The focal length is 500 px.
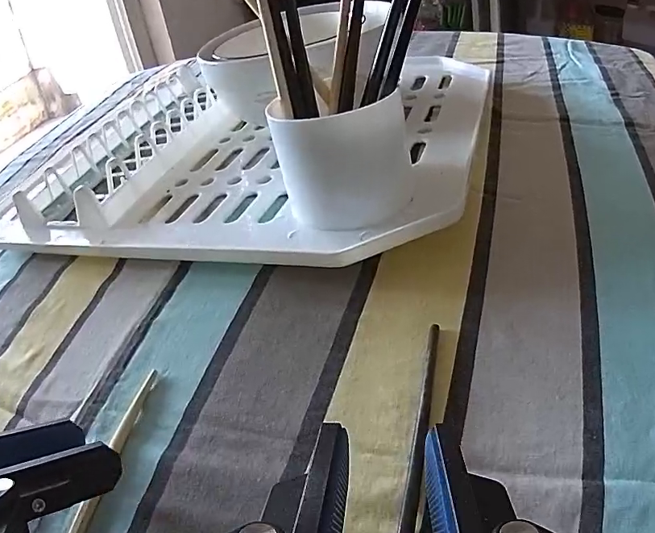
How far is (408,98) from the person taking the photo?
0.367m

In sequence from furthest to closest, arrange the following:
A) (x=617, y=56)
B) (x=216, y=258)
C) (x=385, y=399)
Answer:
1. (x=617, y=56)
2. (x=216, y=258)
3. (x=385, y=399)

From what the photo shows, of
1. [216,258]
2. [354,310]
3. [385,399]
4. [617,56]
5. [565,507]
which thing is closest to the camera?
[565,507]

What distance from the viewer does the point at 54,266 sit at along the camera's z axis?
0.299m

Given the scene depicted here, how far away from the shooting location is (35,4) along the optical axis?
235.5 centimetres

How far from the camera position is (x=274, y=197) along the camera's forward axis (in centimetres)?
28.6

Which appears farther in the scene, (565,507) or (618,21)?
(618,21)

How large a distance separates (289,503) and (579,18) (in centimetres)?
149.4

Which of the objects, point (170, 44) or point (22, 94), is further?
point (22, 94)

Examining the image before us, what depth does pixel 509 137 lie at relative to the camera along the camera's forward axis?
1.022ft

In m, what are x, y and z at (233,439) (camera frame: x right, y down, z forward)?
(-0.036, 0.064, 0.176)

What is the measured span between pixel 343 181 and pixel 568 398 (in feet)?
0.439

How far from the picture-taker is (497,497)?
0.084 meters

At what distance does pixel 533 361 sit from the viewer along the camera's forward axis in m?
0.176

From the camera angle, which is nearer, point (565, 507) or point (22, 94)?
point (565, 507)

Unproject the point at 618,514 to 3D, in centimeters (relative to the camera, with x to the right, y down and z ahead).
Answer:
(9.1, 7.7, 12.2)

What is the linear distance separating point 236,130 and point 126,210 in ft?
0.412

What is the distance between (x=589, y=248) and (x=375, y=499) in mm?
156

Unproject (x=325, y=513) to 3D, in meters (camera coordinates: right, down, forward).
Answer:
(-0.001, 0.043, 0.080)

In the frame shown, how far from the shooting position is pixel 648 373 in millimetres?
158

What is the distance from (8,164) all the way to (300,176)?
1.620 ft

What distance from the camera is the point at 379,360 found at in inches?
7.56

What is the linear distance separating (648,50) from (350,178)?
133.9cm
